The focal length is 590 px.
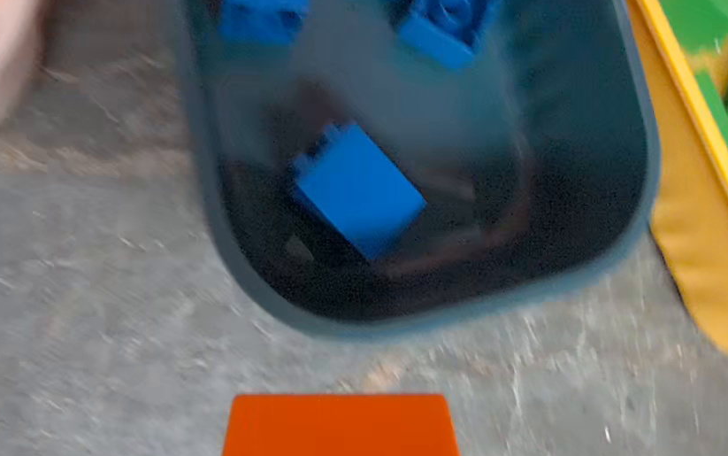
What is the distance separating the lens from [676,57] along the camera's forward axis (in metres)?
0.227

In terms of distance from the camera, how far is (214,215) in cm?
17.0

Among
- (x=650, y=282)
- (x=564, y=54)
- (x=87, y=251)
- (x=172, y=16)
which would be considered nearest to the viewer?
(x=172, y=16)

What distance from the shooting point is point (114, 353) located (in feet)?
0.721

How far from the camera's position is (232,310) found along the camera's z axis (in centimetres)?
23.4

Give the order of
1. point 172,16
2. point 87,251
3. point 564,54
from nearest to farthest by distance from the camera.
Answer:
point 172,16, point 87,251, point 564,54

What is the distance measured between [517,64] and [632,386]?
14.6cm

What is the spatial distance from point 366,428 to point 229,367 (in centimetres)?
15.8

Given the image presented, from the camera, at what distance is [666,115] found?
244 millimetres

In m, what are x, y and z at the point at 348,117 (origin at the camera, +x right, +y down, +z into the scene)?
(-0.007, -0.045, 0.251)

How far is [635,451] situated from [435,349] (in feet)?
0.341

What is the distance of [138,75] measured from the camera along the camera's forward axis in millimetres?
229

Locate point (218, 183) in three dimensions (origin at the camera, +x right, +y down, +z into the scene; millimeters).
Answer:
(-42, -12, 170)

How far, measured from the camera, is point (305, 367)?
0.241 m

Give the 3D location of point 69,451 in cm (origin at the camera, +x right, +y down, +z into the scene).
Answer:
(-10.3, 7.2, 21.3)

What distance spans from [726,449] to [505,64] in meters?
0.197

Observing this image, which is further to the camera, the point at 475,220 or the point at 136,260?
the point at 475,220

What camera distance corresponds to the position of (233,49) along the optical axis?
0.778 ft

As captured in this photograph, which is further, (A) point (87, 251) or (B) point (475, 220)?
(B) point (475, 220)

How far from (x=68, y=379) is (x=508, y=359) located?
0.175 metres

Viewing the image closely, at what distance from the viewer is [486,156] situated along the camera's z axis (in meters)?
0.268

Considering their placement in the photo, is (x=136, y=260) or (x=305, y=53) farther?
(x=305, y=53)

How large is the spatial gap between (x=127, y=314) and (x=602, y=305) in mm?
207
